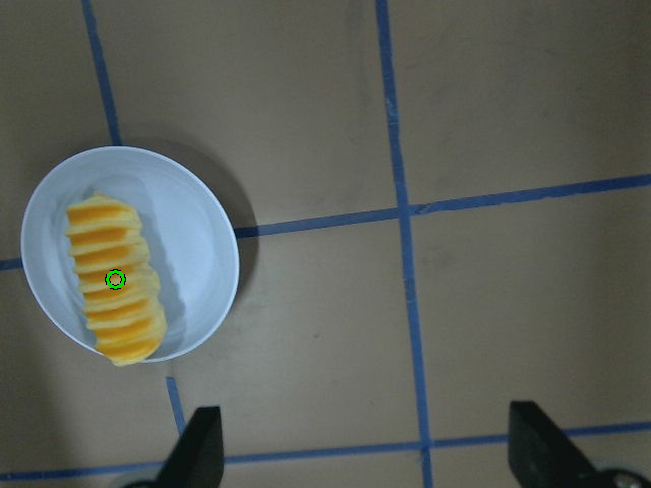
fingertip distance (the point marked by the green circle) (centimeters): 31.3
